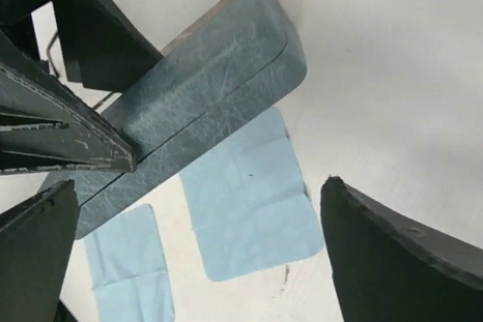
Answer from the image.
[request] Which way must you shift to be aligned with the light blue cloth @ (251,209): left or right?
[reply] right
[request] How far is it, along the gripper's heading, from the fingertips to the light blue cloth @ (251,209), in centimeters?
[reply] 13.3 centimeters
